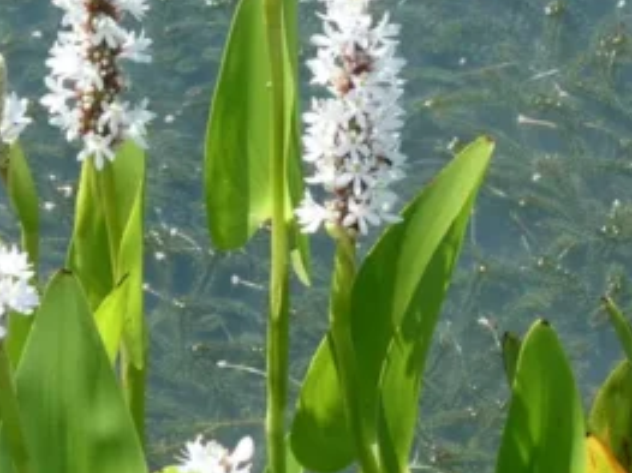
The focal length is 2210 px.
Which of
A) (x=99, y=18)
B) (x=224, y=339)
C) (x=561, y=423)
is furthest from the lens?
(x=224, y=339)

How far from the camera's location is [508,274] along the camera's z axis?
154 inches

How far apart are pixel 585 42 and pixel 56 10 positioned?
40.6 inches

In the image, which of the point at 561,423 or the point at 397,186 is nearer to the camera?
the point at 561,423

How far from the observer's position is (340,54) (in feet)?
6.24

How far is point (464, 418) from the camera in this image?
3.70 metres

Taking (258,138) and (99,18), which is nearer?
(99,18)

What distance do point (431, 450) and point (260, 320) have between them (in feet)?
1.23

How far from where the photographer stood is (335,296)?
2148mm

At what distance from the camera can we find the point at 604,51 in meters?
4.31

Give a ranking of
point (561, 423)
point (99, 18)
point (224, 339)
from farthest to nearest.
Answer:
point (224, 339), point (561, 423), point (99, 18)

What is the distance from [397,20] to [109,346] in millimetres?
2119

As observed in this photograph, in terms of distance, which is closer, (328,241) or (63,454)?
(63,454)

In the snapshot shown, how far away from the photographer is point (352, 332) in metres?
2.30

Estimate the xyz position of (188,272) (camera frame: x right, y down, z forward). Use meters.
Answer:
(-0.22, 0.06, 3.85)

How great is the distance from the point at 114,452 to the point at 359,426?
0.30m

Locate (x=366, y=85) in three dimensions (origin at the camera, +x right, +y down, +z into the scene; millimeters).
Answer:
(43, -130, 1899)

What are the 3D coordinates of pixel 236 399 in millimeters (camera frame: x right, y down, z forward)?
(-131, 270, 3652)

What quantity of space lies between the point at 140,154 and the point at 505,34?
2.01 m

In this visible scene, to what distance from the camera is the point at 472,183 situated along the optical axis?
88.7 inches

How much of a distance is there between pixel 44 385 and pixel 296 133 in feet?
1.41

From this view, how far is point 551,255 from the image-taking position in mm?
3959

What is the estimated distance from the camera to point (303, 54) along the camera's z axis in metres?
4.31
